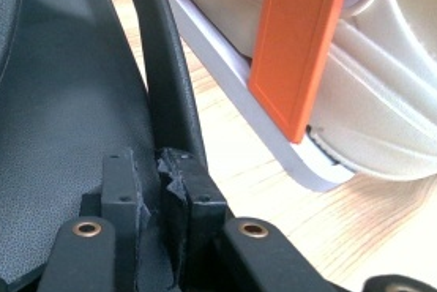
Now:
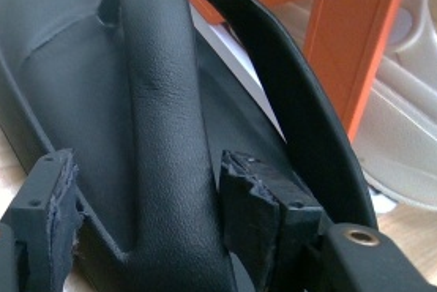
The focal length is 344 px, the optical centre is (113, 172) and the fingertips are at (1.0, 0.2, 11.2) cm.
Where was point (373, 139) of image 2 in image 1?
[331, 108]
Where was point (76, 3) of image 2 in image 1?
out of view
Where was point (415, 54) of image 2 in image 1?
[372, 17]
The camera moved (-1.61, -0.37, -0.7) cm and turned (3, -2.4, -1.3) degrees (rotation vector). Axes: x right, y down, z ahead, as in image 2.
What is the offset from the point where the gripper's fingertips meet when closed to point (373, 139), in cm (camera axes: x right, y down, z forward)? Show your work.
In image 1: (331, 108)
Lens distortion: small
Corrected for the turn = (331, 108) rotated by (-3, 2.4, 1.3) degrees = (351, 130)
Disparity in x = 351 − 373 = -22 px
Pixels from centre = 351 − 113 = 238 px
Depth = (focal length × move right − pixels from centre × move ahead) / disparity = (344 × (-1.61) − 238 × (-0.7)) / (-22) = (-553.84 − (-166.6)) / (-22) = -387.24 / (-22) = 17.6 cm
Right of the camera = (x − centre x) × depth / focal length = (373 − 113) × 17.6 / 344 = 13.3 cm
Down from the camera = (y − centre y) × depth / focal length = (139 − 172) × 17.6 / 344 = -1.7 cm
Offset = (right, down, depth) − fingertips = (13.3, -1.7, 17.6) − (1.0, 0.2, 11.2) = (12.3, -1.9, 6.4) cm
Between the fingers? no
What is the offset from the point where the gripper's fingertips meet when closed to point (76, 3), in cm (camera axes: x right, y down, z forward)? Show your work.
In image 1: out of view, so can't triangulate
Depth by eye ≈ 17.3 cm
Right of the camera = (x − centre x) × depth / focal length = (76 − 113) × 17.3 / 344 = -1.9 cm
Down from the camera = (y − centre y) × depth / focal length = (3 − 172) × 17.3 / 344 = -8.5 cm
Offset = (right, down, depth) − fingertips = (-1.9, -8.5, 17.3) − (1.0, 0.2, 11.2) = (-2.9, -8.7, 6.1) cm
Between the fingers? no
